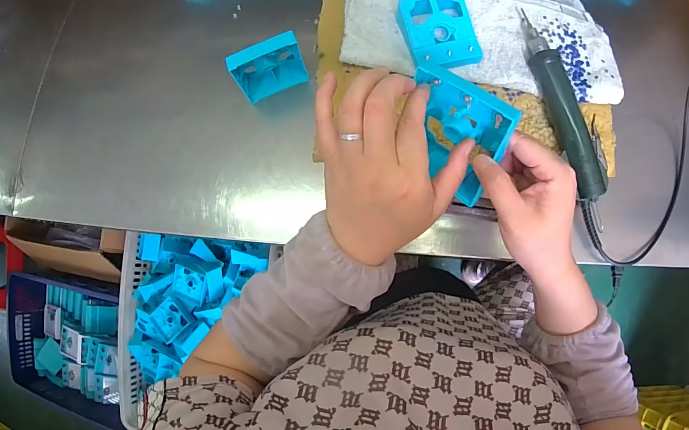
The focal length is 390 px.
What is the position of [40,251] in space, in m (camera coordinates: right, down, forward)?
(-1.130, 0.125, 1.128)

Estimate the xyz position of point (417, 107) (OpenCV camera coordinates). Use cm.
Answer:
(5.0, -7.4, 25.9)

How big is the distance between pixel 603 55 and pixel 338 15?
14.10 inches

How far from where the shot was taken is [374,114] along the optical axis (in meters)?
0.238

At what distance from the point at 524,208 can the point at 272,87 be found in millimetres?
346

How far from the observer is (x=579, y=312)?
0.278m

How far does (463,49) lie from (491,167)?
0.223 m

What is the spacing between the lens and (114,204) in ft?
1.570

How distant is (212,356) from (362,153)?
0.239m

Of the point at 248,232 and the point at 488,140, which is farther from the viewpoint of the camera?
the point at 248,232

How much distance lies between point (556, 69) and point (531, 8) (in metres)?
0.103

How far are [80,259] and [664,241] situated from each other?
1450 mm

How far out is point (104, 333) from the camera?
1076mm

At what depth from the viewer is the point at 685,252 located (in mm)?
401

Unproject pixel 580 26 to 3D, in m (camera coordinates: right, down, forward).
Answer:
(0.317, -0.261, 0.418)

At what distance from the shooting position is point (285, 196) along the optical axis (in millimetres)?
464

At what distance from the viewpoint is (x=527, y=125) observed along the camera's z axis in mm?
430

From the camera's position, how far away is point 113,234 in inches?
35.06

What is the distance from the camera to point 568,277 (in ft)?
0.892
